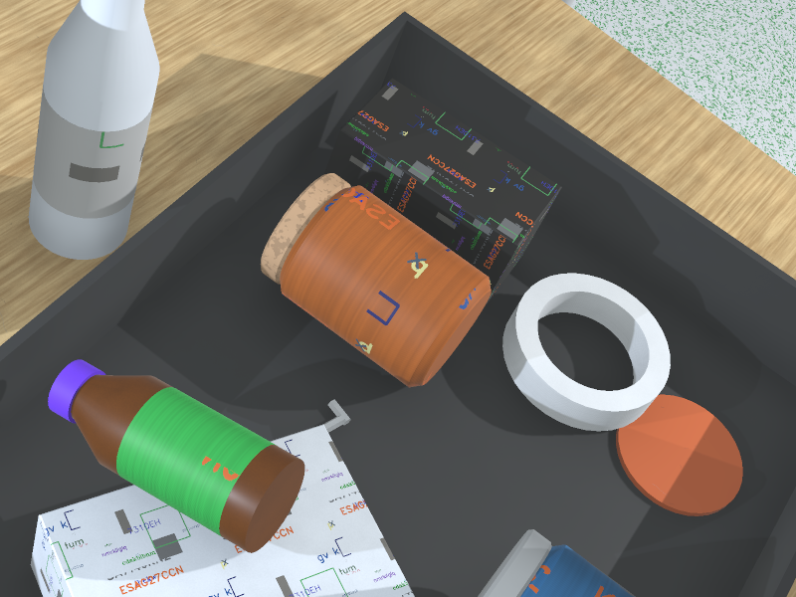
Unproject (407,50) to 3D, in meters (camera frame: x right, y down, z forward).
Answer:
(0.007, -0.172, 0.928)

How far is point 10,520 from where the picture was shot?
69.9 centimetres

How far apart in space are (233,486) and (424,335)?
17.6 cm

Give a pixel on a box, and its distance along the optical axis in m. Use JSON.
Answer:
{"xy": [444, 179], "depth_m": 0.828}

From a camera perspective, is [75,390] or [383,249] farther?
[383,249]

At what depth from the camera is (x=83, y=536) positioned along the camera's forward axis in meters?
0.644

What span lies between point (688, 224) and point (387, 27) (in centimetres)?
24.0

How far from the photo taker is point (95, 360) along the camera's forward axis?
770mm

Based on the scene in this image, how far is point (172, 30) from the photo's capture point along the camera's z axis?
95.0cm

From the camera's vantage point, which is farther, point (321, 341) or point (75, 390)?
point (321, 341)

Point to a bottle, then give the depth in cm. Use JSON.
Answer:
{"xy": [181, 452], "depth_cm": 64.0}

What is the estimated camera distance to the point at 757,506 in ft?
2.770

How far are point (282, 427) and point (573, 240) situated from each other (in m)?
0.272

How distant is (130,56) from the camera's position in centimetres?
69.8

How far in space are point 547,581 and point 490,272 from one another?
235mm

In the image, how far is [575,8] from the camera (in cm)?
253.8

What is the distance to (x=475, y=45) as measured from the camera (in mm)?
1034

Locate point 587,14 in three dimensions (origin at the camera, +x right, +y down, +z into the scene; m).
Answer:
(0.359, -0.537, 2.538)

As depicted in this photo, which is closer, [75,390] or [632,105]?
[75,390]
